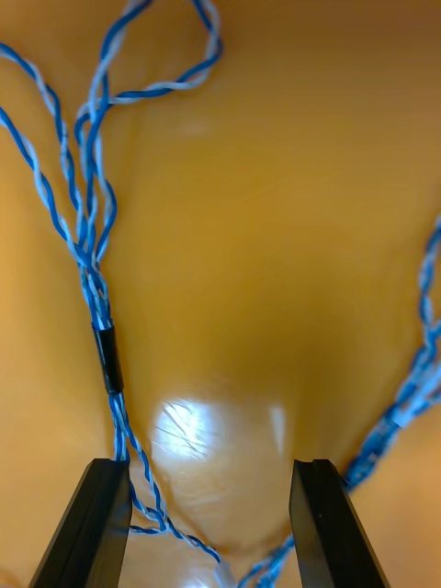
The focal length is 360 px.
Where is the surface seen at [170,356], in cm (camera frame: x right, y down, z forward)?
(-1.1, 1.7, 9.7)

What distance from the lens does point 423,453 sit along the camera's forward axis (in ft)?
0.343

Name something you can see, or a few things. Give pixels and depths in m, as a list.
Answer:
- black sleeve (107, 359): 0.094 m

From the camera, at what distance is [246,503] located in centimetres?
11.4

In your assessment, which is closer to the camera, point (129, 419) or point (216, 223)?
point (216, 223)

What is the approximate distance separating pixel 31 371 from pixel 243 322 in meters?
0.061

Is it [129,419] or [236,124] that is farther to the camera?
[129,419]

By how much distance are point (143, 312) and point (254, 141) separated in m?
0.049

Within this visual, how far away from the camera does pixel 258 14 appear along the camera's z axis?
0.231ft

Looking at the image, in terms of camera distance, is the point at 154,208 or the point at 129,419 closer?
the point at 154,208

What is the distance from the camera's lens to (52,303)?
0.309 feet

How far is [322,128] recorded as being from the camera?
0.252 ft

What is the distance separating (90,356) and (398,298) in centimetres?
8.1

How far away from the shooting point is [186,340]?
0.096m

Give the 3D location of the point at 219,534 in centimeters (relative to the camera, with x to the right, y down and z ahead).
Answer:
(0.2, 8.0, 12.0)

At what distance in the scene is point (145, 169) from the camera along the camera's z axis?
3.22 inches

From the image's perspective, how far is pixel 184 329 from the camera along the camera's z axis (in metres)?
0.095

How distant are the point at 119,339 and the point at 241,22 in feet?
0.253
